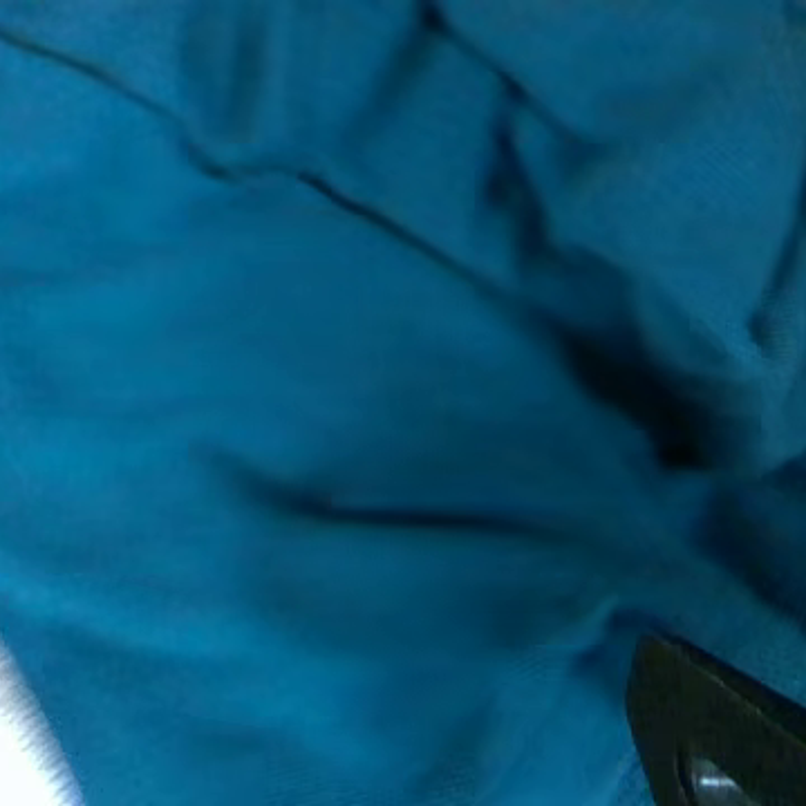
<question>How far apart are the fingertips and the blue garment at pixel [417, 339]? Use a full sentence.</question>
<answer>Right now, the blue garment at pixel [417, 339] is 82 mm from the gripper tips.</answer>
